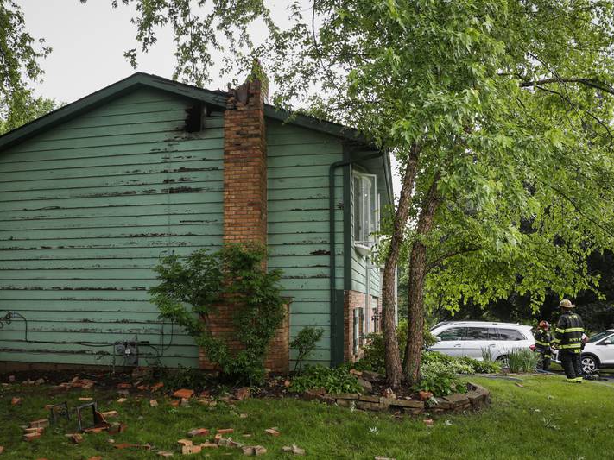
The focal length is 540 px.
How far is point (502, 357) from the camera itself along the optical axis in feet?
53.9

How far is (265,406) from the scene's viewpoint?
294 inches

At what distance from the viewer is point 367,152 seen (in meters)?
10.1

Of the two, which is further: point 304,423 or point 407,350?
point 407,350

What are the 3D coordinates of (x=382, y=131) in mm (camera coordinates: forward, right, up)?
(8715, 1237, 1602)

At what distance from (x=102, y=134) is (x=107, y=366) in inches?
179

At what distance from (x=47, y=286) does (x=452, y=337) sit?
39.0 feet

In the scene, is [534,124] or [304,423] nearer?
[304,423]

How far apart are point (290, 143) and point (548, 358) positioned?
11388 mm

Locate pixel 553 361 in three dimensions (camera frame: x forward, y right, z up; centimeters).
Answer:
(2093, 967, -516)

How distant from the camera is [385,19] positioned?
22.5 feet

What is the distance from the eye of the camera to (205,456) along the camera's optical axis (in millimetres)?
5491

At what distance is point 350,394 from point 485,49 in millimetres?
5151

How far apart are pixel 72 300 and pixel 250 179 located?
175 inches

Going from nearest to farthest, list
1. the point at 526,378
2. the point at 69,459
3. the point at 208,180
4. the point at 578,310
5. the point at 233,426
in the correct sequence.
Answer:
the point at 69,459 → the point at 233,426 → the point at 208,180 → the point at 526,378 → the point at 578,310

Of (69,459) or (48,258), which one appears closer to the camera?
(69,459)

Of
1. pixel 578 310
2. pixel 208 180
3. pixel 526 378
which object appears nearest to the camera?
pixel 208 180

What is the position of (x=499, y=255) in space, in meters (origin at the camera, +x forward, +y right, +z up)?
(9.03, 3.26, -0.44)

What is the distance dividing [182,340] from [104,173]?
12.1ft

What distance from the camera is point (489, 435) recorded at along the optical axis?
21.9 ft

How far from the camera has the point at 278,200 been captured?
996 cm

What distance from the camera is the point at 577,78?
9342 millimetres

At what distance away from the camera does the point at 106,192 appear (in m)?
10.6
